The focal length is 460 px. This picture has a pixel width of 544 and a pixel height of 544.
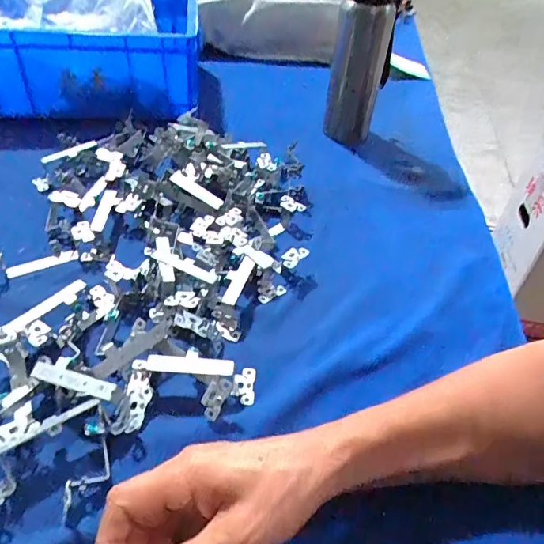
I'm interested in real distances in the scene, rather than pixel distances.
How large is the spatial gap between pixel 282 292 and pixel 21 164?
0.38 metres

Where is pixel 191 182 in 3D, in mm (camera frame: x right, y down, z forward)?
(-90, -101, 514)

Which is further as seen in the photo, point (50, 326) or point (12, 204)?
point (12, 204)

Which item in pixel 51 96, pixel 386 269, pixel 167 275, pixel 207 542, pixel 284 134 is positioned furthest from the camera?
pixel 284 134

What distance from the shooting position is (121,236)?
49.7 cm

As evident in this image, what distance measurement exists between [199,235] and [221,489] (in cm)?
28.1

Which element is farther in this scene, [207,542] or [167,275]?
[167,275]

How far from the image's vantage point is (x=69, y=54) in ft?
1.98

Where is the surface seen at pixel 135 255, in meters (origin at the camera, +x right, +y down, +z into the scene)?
(-0.151, -0.018, 0.506)

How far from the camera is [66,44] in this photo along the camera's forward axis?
0.59 meters

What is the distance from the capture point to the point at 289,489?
27.1 centimetres

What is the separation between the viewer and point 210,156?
0.56 m

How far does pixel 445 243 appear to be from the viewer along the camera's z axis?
51.2 cm

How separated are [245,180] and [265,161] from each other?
0.155ft

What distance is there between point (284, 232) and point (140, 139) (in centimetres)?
23.8

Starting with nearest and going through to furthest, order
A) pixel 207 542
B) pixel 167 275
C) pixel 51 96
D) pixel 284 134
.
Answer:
pixel 207 542 < pixel 167 275 < pixel 51 96 < pixel 284 134

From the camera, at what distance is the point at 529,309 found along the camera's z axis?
3.753 ft

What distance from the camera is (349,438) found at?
0.971 feet

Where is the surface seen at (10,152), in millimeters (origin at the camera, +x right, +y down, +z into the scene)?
(-336, -154, 588)

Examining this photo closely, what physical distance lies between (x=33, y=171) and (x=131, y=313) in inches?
10.57

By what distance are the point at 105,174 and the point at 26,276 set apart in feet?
0.53

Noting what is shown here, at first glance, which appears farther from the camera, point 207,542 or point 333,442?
point 333,442

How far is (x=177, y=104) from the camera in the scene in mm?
654
